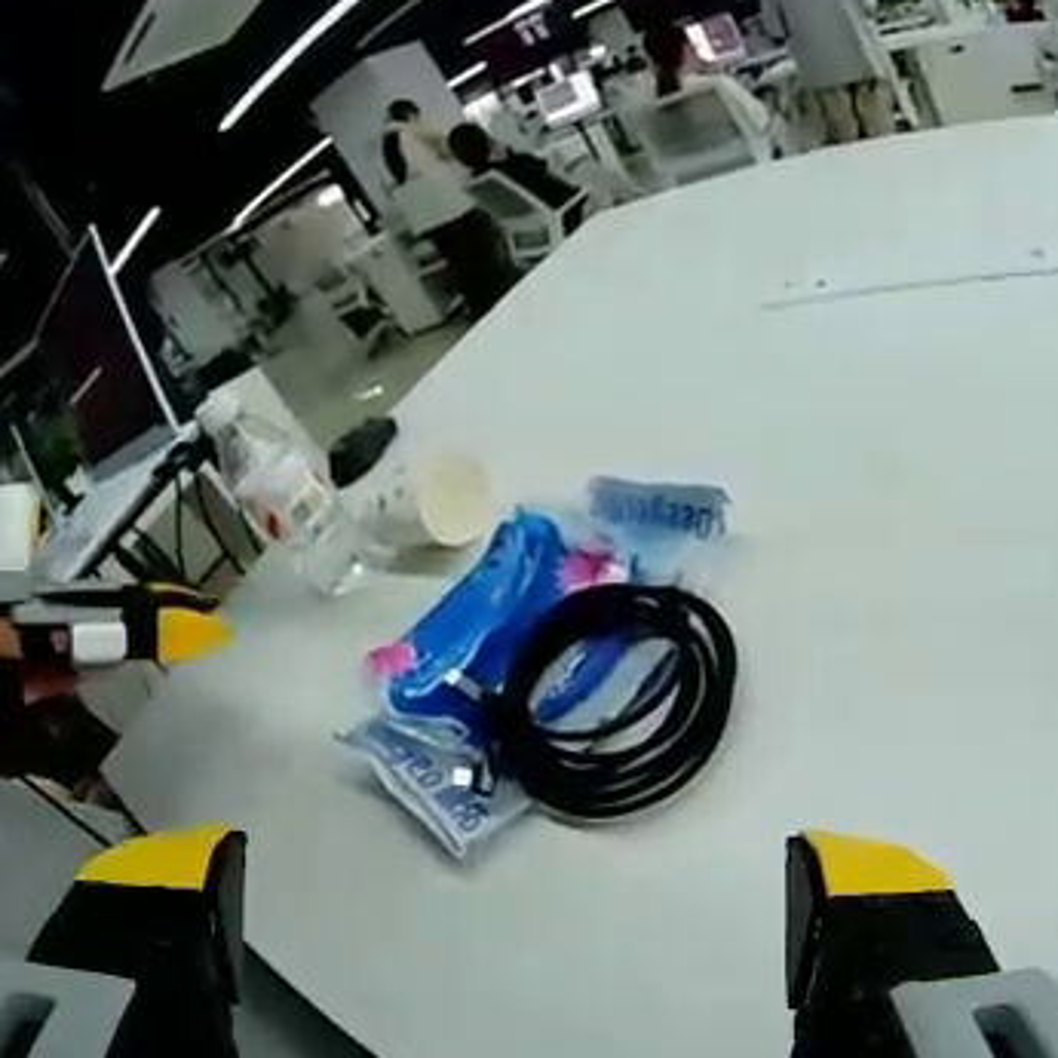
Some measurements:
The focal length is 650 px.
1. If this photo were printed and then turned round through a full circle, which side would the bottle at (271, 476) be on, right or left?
left
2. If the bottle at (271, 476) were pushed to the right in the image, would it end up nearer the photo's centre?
yes
